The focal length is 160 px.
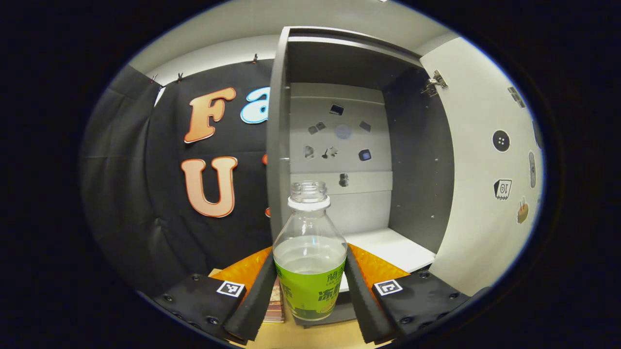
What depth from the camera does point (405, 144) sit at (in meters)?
0.40

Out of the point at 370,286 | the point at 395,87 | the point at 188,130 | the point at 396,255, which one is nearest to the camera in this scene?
the point at 370,286

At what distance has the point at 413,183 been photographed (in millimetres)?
372

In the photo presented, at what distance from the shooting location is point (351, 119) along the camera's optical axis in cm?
47.2

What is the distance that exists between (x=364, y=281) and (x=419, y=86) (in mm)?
497

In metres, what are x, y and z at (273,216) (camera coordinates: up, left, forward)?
(-0.059, 0.048, 0.194)

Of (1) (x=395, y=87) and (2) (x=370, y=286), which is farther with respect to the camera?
(1) (x=395, y=87)

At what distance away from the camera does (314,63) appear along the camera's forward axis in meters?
0.32

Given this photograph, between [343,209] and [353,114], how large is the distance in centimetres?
36.2

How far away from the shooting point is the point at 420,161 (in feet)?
1.10

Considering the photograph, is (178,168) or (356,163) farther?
(178,168)

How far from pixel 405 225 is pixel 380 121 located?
40.6 cm

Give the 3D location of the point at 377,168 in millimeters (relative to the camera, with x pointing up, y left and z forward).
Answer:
(31, -226, 487)

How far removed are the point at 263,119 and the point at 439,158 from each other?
26.19 inches

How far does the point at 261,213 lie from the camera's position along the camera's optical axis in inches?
24.73

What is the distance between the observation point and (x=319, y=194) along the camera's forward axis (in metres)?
0.11

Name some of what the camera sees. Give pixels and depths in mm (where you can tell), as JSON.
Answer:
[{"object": "cabinet door", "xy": [485, 194]}, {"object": "bottle", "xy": [309, 264], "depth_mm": 97}]

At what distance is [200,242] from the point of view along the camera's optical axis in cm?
63.3
